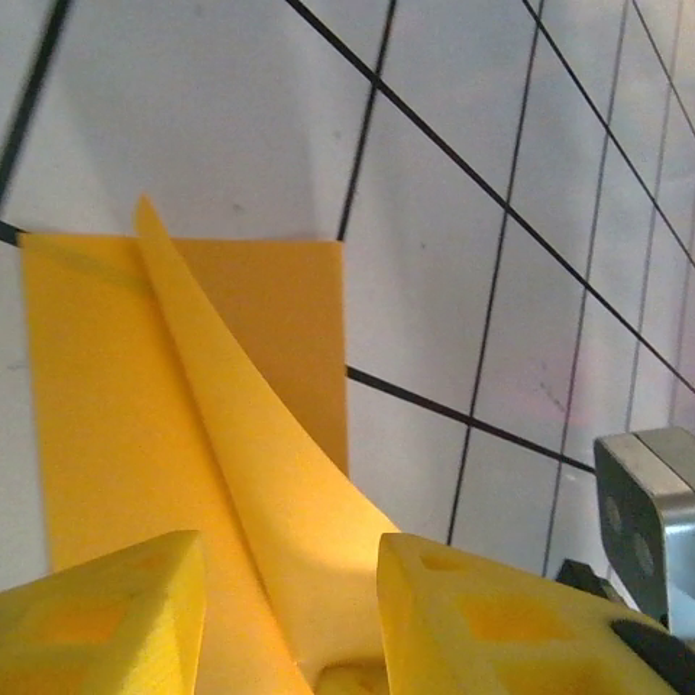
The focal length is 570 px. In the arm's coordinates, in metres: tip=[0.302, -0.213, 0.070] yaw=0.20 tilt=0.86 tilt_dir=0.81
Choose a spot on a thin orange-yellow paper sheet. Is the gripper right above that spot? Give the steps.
Thin orange-yellow paper sheet: at (170, 435)
Going straight down, the gripper lands at: (115, 491)
Offset right in the picture ≈ 0.015 m
Offset up in the picture ≈ 0.012 m
Picture right, in the arm's axes = (cos(yaw), sin(yaw)) = (cos(0.20), sin(0.20)) = (0.980, 0.199)
Picture up, in the arm's axes = (-sin(yaw), cos(yaw)) = (-0.199, 0.980)
Move = offset right · picture right + offset up · picture up = 0.015 · (0.980, 0.199) + 0.012 · (-0.199, 0.980) = (0.012, 0.015) m
Goal = tip + move = (0.302, -0.213) + (0.012, 0.015) = (0.314, -0.198) m
Distance to move = √(0.012² + 0.015²) = 0.019 m
Lined up (within 0.02 m)? 0.019 < 0.02, so yes
